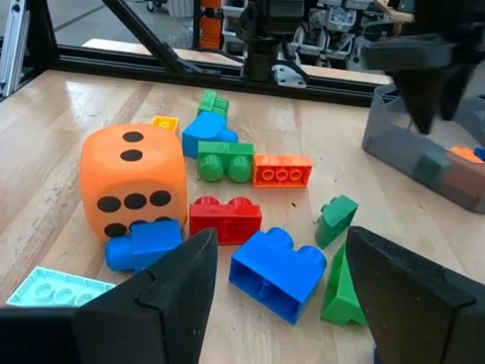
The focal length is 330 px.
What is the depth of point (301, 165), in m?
0.360
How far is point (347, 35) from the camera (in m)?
1.948
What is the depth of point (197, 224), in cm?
28.6
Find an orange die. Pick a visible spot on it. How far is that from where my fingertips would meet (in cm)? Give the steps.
Where the fingertips would meet: pixel (280, 239), depth ≈ 10.9 cm
Orange die: pixel (131, 179), depth ≈ 24.3 cm
Forward = object depth - fingertip depth = 24.3 - 10.9 = 13.4 cm
Right of the fingertips ≈ -9.8 cm
Down from the fingertips ≈ -2.1 cm
Distance = sqrt(forward^2 + right^2 + down^2) = sqrt(13.4^2 + (-9.8)^2 + (-2.1)^2) = 16.7 cm
